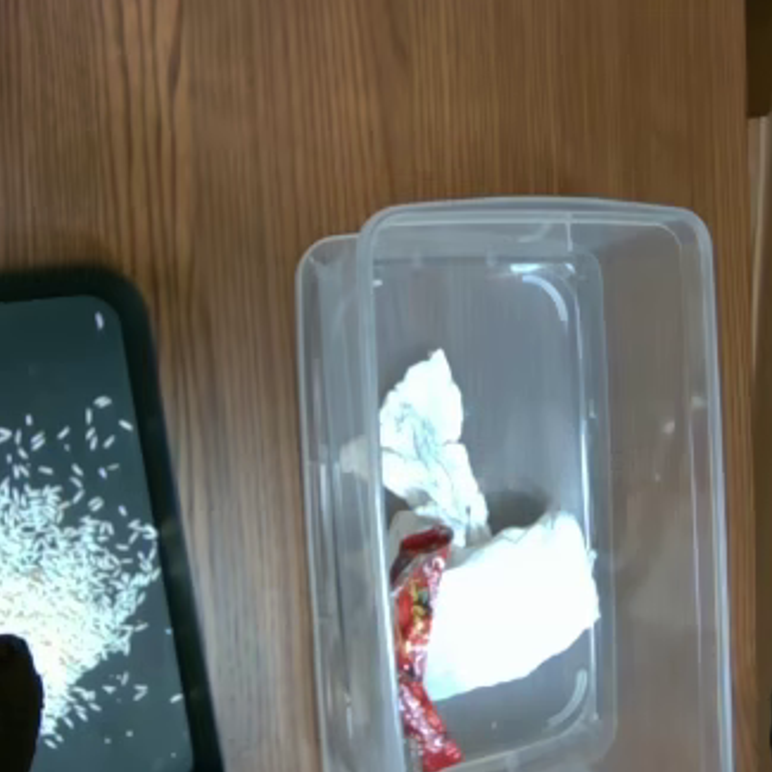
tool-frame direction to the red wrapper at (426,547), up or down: down
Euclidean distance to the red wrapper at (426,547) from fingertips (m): 0.285
